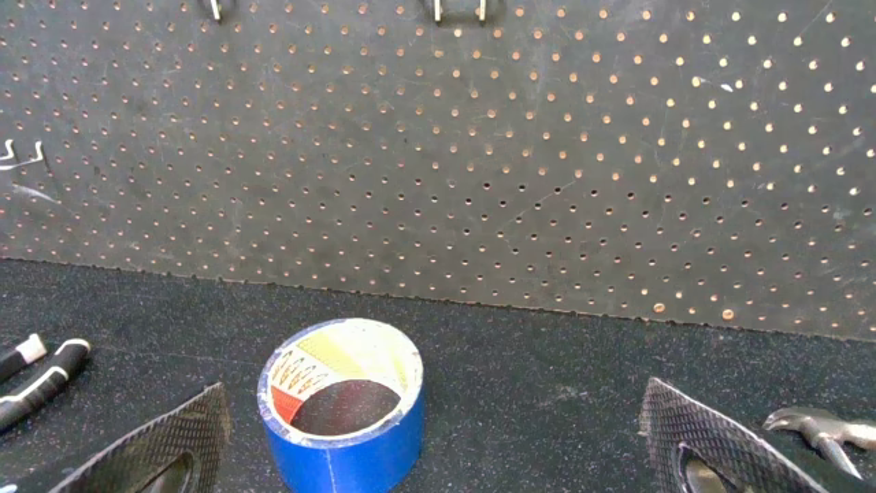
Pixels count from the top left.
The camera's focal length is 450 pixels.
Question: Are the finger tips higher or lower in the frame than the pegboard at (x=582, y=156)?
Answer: lower

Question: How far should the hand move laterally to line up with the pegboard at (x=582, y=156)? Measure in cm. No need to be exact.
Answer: 10 right

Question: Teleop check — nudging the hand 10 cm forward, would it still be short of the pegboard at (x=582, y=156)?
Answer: yes

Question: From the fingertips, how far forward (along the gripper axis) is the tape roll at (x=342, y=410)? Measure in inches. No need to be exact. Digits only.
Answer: 5

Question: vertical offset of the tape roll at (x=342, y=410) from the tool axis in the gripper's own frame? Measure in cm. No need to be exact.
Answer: 15 down

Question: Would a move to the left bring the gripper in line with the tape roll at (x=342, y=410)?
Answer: yes

